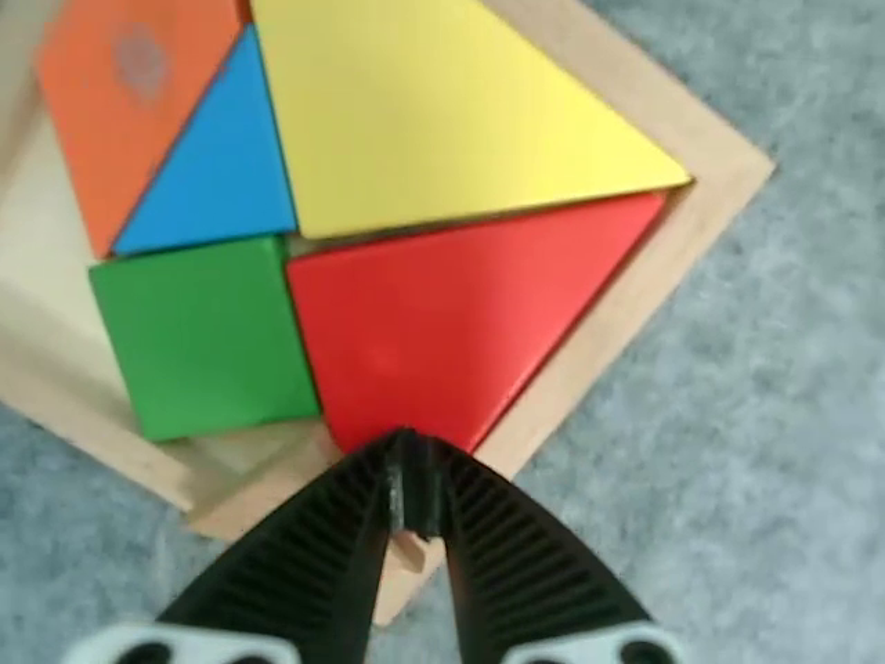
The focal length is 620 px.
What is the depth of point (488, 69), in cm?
10.3
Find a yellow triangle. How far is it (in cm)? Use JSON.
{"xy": [422, 114], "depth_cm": 10.5}
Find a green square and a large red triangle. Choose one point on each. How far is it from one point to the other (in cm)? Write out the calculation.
Green square: at (201, 325), depth ≈ 11.5 cm
Large red triangle: at (429, 328), depth ≈ 11.5 cm
Difference across the image ≈ 4.2 cm
Depth difference = 11.5 − 11.5 = 0.0 cm
Total distance = √(difference across the image² + depth difference²) = √(4.2² + 0.0²) = 4.2 cm
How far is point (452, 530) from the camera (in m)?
0.101
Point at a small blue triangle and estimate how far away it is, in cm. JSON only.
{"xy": [219, 190], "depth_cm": 10.9}
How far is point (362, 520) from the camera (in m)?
0.098
